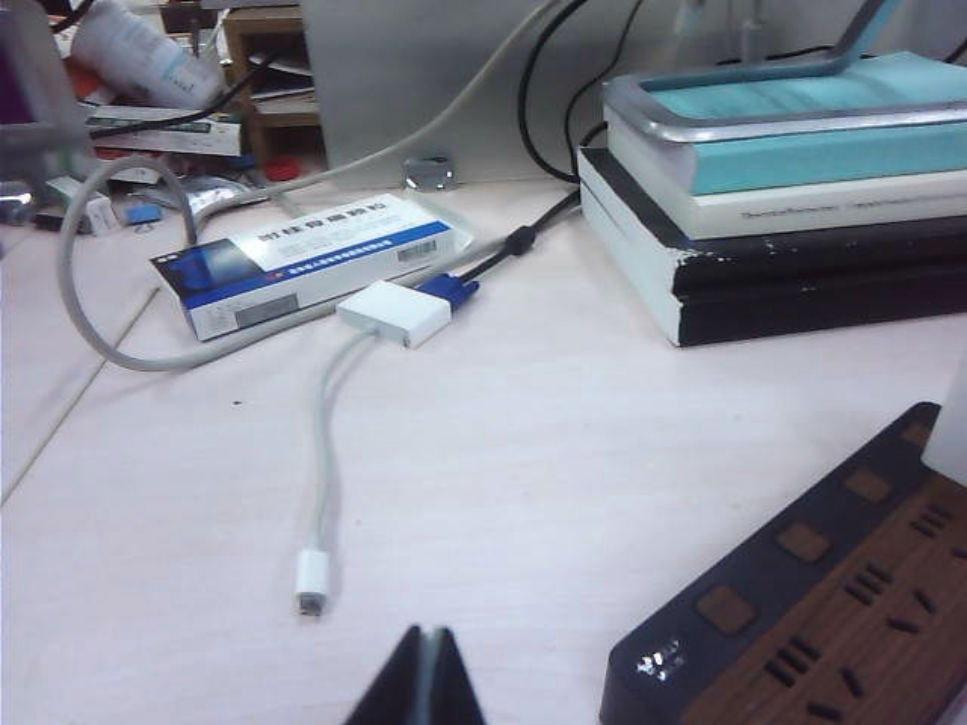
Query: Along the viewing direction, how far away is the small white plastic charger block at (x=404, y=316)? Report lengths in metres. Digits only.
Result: 0.411
